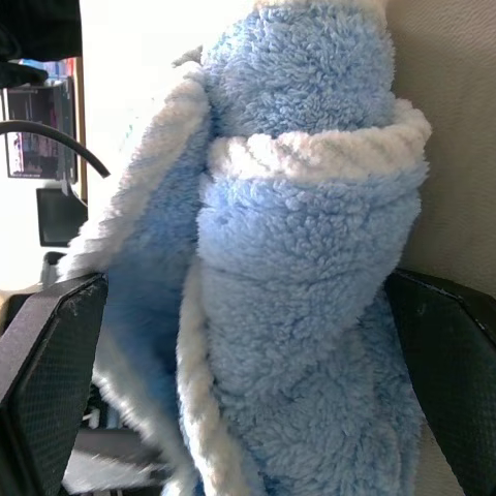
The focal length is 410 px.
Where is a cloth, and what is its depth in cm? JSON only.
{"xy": [250, 227], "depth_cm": 7.5}
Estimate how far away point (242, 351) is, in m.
0.08
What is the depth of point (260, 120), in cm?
7.9
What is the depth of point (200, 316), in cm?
8.5
